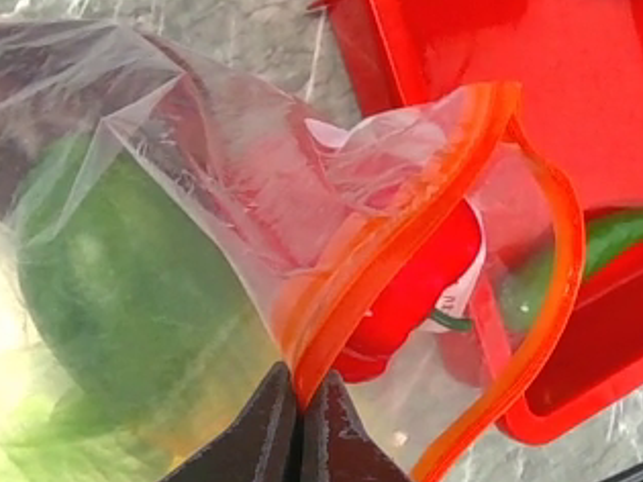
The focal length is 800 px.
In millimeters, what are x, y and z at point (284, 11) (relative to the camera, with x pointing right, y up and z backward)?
(-17, 108, -383)

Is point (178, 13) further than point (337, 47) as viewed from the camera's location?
No

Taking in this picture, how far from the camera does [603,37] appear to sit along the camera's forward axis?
0.451m

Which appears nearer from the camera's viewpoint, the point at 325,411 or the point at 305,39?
the point at 325,411

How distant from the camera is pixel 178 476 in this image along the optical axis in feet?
0.295

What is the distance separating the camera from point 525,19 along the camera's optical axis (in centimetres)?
43.1

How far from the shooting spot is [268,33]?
1.248ft

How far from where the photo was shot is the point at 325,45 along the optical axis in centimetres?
39.2

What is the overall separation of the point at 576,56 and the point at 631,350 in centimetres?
16.6

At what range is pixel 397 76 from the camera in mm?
320

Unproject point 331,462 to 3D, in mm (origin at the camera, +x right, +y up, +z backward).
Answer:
(1, -26, -94)

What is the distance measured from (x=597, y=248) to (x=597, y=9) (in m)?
0.135

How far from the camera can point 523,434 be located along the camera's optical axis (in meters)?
0.350

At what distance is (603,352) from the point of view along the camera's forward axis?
39.3 centimetres

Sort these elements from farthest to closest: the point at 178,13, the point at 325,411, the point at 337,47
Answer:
the point at 337,47
the point at 178,13
the point at 325,411

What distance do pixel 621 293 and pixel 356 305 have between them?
13.60 inches

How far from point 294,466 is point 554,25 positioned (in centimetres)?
38.9
